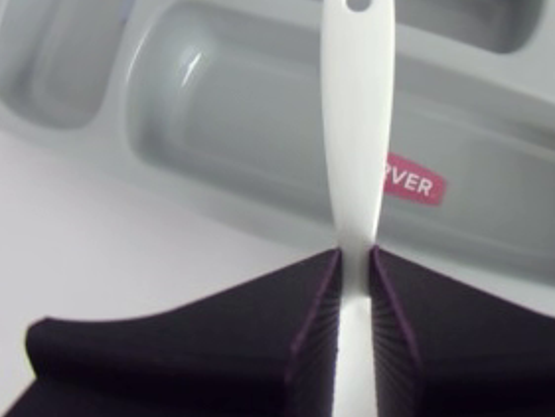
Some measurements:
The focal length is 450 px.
**Which one is deeper in the image, the white spoon at 354,105 or the point at 85,4?**
The point at 85,4 is further.

**Which one is deeper in the image, the point at 417,113 or the point at 496,289?**
The point at 417,113 is further.

**Which one is deeper in the image, the point at 484,145 or the point at 364,240?**
The point at 484,145 is further.

**Which one is deeper in the image, the point at 121,200 or the point at 340,95?**
The point at 121,200 is further.

**Report the point-to-point distance between the white spoon at 354,105 and the point at 340,95.**
Around 0.4 centimetres, point to point.

**Between the point at 364,240 and the point at 496,289, how far is it?**
Looks like 5.9 centimetres.

